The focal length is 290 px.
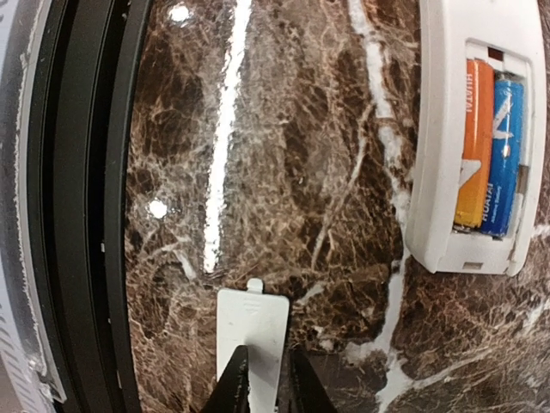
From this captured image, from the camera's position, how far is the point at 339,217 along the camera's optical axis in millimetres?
87

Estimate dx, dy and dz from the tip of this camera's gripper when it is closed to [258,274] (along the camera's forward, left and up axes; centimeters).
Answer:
(0.1, 0.3, 3.0)

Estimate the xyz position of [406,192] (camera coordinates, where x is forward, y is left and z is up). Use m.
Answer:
(0.083, -0.043, 0.005)

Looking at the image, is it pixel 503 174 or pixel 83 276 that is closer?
pixel 503 174

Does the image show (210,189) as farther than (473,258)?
Yes

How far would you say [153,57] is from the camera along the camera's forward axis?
3.38 inches

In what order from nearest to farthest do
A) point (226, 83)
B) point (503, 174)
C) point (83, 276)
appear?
1. point (503, 174)
2. point (226, 83)
3. point (83, 276)

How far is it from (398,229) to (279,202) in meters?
0.038

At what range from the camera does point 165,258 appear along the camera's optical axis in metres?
0.098

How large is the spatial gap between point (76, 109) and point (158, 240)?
0.061 metres

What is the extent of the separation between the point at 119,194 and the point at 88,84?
1.75 inches

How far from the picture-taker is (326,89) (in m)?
0.081

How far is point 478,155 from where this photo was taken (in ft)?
0.197

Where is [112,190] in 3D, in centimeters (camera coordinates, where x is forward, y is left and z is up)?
(9.7, 5.6, 0.6)

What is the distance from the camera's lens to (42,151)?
0.100 meters

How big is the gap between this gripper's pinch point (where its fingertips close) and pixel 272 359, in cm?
0.5

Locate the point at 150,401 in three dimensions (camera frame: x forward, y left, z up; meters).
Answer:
(0.115, 0.057, -0.095)

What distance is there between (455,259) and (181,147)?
8.7 cm

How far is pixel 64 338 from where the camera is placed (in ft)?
0.388

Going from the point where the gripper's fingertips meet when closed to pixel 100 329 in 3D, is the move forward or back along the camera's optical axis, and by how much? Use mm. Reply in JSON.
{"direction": "forward", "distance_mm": 18}

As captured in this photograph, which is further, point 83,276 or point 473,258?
point 83,276

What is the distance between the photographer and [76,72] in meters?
0.091

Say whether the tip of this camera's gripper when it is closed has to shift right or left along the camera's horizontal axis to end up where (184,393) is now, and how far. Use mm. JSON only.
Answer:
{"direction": "left", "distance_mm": 37}

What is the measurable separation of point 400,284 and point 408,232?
0.067 feet

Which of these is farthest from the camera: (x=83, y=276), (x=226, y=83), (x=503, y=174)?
(x=83, y=276)

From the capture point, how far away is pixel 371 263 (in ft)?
0.289

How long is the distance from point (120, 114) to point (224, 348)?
0.304 feet
